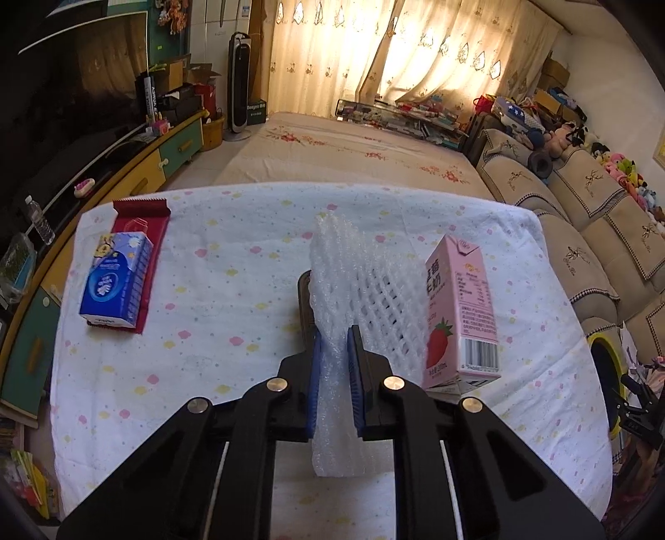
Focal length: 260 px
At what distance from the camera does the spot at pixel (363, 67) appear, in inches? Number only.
72.3

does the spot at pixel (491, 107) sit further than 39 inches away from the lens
Yes.

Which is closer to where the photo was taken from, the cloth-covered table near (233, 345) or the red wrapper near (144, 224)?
cloth-covered table

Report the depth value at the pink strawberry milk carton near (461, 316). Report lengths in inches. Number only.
5.8

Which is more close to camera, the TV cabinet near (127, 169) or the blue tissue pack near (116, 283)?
blue tissue pack

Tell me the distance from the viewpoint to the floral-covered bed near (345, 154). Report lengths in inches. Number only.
59.2

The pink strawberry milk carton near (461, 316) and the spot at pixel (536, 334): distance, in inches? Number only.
6.2

